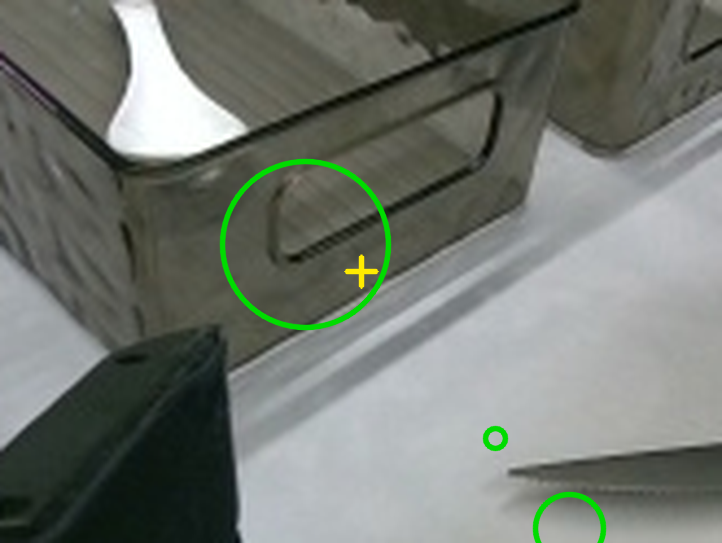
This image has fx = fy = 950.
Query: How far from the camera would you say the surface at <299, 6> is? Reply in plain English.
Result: 391 millimetres.
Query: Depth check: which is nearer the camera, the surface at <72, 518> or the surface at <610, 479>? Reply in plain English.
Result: The surface at <72, 518> is in front.
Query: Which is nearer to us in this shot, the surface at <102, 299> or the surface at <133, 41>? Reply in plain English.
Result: It looks like the surface at <102, 299> is nearer.
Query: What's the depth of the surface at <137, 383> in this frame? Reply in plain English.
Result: Approximately 87 millimetres.
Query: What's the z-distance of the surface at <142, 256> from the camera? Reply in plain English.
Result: Approximately 226 millimetres.
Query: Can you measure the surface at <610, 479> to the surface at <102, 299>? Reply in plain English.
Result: Roughly 139 millimetres.
